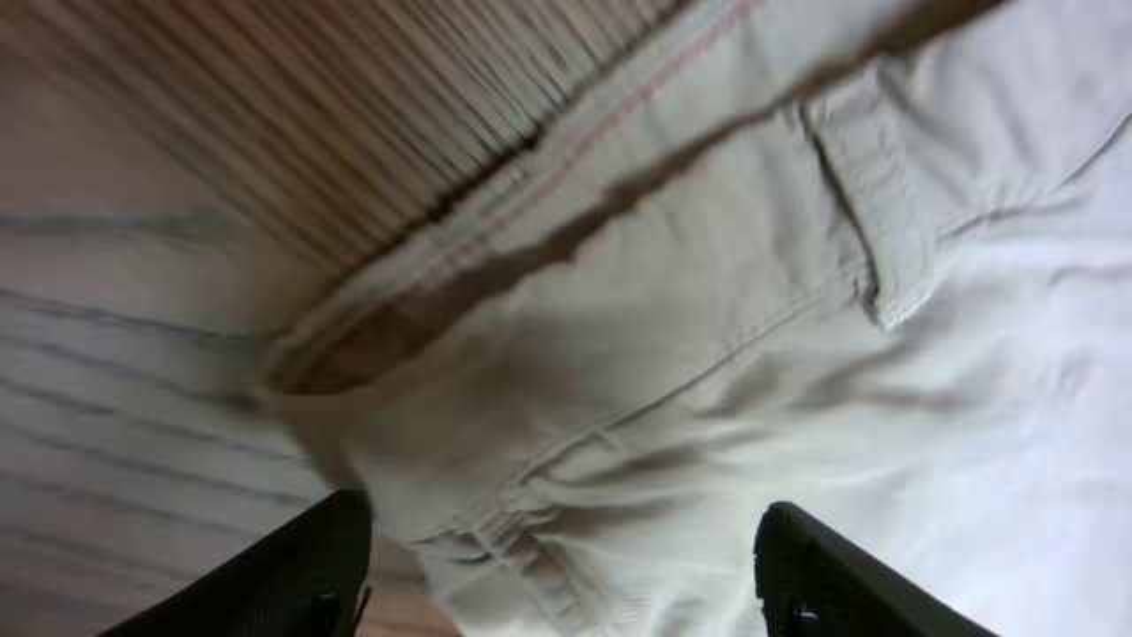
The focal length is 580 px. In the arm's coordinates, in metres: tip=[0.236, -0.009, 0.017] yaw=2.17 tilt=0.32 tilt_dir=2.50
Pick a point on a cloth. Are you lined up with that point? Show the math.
Cloth: at (816, 328)
Spot straight below the gripper: (537, 466)
Gap right in the picture ≈ 0.060 m
Gap up in the picture ≈ 0.023 m
Picture right, in the arm's axes = (cos(yaw), sin(yaw)) = (cos(2.17), sin(2.17)) = (-0.564, 0.826)
Picture up, in the arm's axes = (-sin(yaw), cos(yaw)) = (-0.826, -0.564)
Move = gap right × picture right + gap up × picture up = 0.060 × (-0.564, 0.826) + 0.023 × (-0.826, -0.564) = (-0.053, 0.037) m
Goal = tip + move = (0.236, -0.009) + (-0.053, 0.037) = (0.183, 0.028) m
Length of the move = √((-0.053)² + 0.037²) = 0.065 m
Lined up (within 0.02 m)? 0.065 ≥ 0.02, so no
